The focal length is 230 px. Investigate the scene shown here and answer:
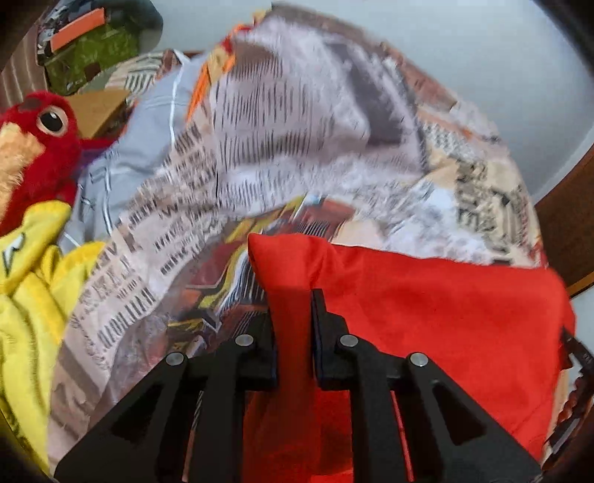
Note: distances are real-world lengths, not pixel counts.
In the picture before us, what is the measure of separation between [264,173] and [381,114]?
0.155m

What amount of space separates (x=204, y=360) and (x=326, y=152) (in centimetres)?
21.3

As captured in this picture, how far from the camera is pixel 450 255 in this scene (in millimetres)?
172

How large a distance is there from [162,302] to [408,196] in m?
0.274

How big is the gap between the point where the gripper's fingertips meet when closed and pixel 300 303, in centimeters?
3.0

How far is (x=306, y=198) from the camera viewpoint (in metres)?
0.227

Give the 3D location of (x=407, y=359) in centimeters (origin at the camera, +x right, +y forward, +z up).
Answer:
(3.9, 6.5, -4.2)

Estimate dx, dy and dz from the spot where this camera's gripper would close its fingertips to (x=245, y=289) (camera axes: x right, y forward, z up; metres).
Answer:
(-0.040, 0.042, -0.005)

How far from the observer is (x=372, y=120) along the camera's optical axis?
21.9 centimetres

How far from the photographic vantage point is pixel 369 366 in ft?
0.203

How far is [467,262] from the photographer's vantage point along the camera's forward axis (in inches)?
6.60

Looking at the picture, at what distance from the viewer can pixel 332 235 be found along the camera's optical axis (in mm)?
182

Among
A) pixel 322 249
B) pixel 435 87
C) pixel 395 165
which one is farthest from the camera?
pixel 435 87

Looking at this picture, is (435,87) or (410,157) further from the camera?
(435,87)

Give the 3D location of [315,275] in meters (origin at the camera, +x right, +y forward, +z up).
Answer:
(0.009, 0.118, -0.019)

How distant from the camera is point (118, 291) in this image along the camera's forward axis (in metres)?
0.133

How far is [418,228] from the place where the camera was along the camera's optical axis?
7.25 inches

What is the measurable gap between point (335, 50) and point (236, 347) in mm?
312

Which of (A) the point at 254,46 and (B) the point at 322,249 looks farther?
(A) the point at 254,46

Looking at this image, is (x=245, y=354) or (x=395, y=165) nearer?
(x=245, y=354)

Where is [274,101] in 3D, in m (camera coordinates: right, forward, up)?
(-0.020, 0.178, 0.124)

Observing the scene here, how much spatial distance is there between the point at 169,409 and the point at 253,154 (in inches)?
8.33

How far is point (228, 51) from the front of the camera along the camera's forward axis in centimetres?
18.1

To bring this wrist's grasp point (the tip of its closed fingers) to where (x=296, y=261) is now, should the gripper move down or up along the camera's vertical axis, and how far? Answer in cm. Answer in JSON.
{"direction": "up", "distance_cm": 2.4}

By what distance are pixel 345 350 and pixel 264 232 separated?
13.6cm

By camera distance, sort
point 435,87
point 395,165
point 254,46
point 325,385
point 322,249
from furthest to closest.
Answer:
point 435,87 > point 395,165 > point 254,46 > point 322,249 > point 325,385

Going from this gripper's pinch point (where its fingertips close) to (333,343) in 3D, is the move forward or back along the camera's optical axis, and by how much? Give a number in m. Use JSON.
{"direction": "back", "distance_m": 0.053}
